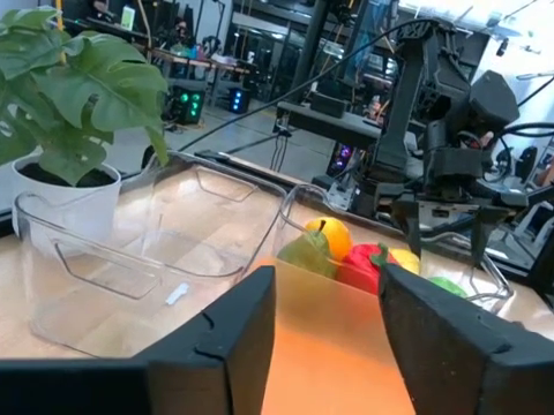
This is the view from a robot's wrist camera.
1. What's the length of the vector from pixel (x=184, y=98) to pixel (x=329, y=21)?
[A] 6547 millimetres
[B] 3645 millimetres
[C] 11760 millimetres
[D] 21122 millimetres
B
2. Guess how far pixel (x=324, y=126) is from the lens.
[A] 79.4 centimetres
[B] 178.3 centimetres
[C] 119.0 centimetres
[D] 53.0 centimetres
C
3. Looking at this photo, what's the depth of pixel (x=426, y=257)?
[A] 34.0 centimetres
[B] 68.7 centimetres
B
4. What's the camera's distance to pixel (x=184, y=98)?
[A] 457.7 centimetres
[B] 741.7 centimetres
A
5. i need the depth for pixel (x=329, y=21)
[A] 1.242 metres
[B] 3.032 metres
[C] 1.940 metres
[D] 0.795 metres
A
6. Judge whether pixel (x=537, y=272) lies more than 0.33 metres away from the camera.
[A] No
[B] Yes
B
